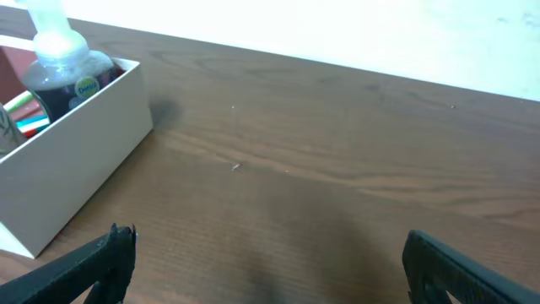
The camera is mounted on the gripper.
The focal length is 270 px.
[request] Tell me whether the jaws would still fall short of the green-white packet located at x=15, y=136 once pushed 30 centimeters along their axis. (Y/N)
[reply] N
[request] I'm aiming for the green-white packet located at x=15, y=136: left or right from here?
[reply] Confirmed: left.
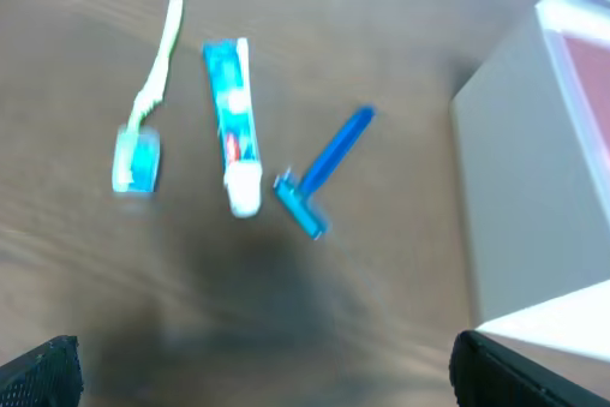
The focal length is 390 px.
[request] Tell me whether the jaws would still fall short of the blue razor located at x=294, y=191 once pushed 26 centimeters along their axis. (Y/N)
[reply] N
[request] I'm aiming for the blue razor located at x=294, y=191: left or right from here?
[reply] Confirmed: right.
